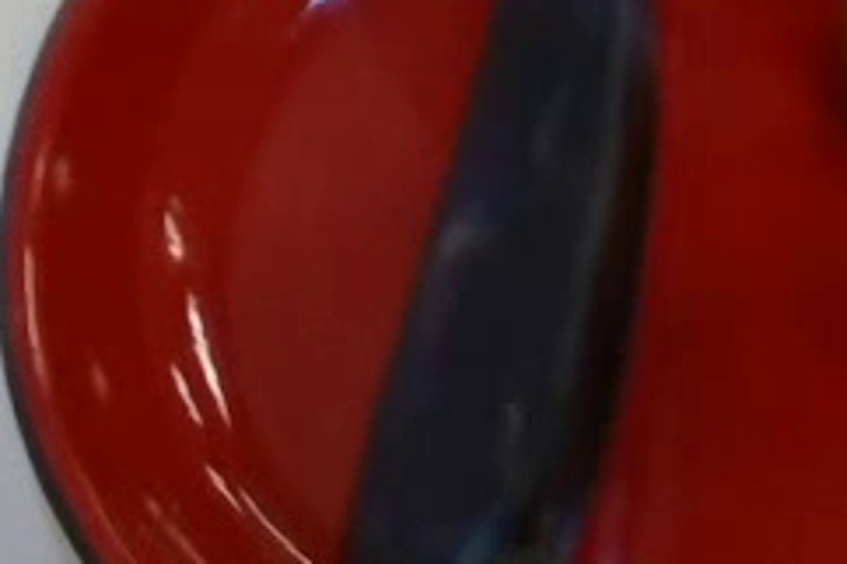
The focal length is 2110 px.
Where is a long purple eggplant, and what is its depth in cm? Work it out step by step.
Location: (491, 425)
Edges: (447, 190), (640, 241)
Size in pixels = √((640 − 447)² + (241 − 190)²) = 200 px
Actual size ≈ 3.8 cm
Distance from the camera = focal length × actual size ÷ size in pixels = 2110 × 3.8 ÷ 200 = 40.1 cm
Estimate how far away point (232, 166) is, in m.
0.443
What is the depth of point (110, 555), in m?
0.384
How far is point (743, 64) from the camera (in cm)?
43.4
